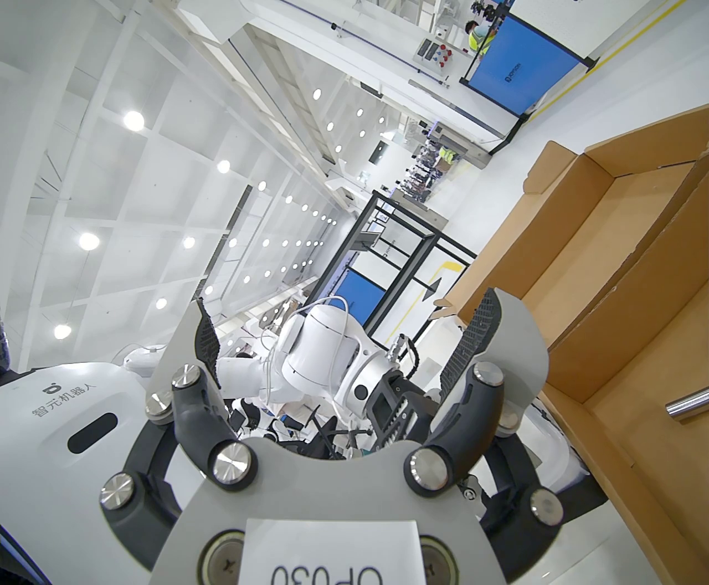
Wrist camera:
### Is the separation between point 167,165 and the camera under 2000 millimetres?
no

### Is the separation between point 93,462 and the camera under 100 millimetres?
no

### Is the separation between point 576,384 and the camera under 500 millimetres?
yes

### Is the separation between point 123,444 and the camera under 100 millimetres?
no

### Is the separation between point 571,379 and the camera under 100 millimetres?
no

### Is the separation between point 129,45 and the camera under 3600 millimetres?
yes

